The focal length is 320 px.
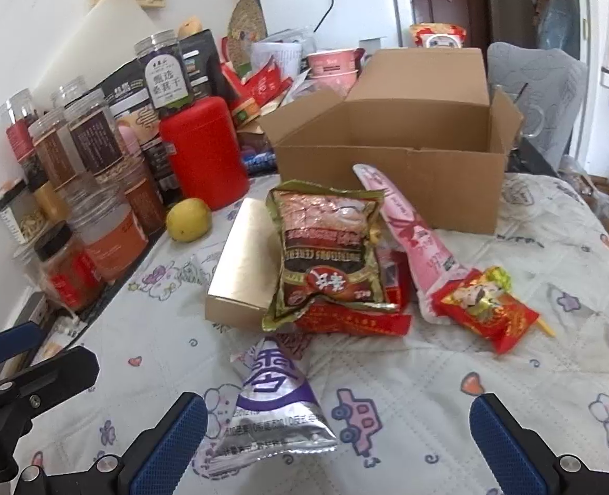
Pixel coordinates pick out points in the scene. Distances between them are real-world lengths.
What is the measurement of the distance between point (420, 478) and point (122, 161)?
44.7cm

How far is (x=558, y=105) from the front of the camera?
0.44m

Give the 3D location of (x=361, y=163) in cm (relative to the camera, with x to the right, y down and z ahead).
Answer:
(5.2, -8.1, 29.3)

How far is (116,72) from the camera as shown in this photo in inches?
16.24

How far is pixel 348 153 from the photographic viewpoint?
292mm

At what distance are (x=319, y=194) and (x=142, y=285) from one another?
252mm

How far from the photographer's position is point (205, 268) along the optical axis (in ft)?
0.84

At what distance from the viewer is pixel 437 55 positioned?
1.693 feet

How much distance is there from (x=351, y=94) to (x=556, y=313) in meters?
0.45

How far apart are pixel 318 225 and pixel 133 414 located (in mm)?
200

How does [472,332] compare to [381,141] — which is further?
[381,141]

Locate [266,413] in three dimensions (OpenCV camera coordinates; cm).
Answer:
(-2.0, 7.9, 13.9)

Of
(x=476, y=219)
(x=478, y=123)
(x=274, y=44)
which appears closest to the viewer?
(x=476, y=219)

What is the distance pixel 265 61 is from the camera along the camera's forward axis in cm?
63.4

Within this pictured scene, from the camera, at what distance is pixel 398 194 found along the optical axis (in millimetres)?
256

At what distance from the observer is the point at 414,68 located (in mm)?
501

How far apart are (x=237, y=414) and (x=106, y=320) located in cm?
24.2

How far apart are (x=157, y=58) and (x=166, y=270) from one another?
10.48 inches

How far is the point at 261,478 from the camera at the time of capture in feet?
0.50

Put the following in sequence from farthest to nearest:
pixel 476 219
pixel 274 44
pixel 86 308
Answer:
1. pixel 274 44
2. pixel 86 308
3. pixel 476 219

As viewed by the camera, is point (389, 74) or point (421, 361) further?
point (389, 74)

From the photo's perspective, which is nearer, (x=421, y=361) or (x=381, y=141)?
(x=421, y=361)

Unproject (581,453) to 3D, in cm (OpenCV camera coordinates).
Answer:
(15.5, 10.9, 9.9)
